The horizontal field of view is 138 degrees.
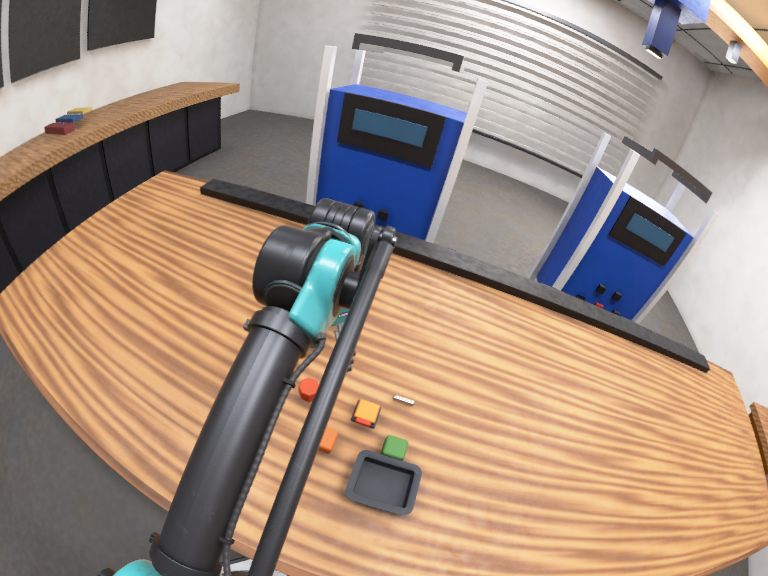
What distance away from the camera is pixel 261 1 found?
4.103m

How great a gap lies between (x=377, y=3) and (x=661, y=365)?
6.030 m

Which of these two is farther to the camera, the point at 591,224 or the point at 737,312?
the point at 737,312

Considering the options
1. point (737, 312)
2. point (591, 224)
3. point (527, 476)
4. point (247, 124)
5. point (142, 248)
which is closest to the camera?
point (527, 476)

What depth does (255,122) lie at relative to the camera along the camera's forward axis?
16.495ft

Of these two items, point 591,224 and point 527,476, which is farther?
point 591,224

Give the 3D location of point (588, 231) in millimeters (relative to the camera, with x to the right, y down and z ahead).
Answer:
(1263, -349, 1663)

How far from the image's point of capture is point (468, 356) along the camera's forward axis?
1.064 metres

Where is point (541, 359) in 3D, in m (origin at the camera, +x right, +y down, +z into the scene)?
(0.615, 0.279, 1.116)

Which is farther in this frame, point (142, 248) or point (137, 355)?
point (142, 248)

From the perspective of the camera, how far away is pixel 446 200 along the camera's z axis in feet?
5.582

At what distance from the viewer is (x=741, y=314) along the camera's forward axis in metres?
2.133

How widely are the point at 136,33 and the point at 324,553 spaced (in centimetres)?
533.1

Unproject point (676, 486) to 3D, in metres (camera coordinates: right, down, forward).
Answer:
(1.198, 0.813, 0.716)

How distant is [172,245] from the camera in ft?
3.799

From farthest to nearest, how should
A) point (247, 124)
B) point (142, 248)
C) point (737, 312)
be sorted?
point (247, 124)
point (737, 312)
point (142, 248)

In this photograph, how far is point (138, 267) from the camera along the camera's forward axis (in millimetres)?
1025

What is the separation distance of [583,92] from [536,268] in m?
4.101

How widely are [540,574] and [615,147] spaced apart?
628.0 cm

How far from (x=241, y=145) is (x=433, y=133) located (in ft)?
12.273

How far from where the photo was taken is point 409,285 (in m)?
1.274

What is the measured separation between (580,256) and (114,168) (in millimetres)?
4150

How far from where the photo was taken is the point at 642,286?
1.754 m
